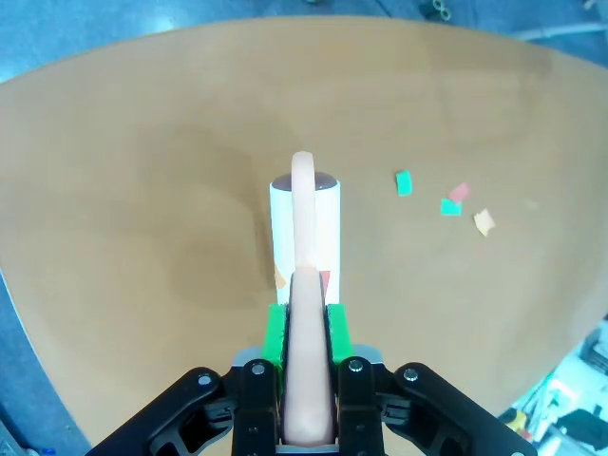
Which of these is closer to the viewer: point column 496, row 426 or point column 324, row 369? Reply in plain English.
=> Point column 496, row 426 is closer to the camera.
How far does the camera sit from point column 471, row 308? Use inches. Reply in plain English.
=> It's about 14.7in away.
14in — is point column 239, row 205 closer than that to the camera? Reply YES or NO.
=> YES
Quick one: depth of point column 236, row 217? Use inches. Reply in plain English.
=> I'd estimate 10.2in.
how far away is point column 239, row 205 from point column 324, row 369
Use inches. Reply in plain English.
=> Just about 6.8in.
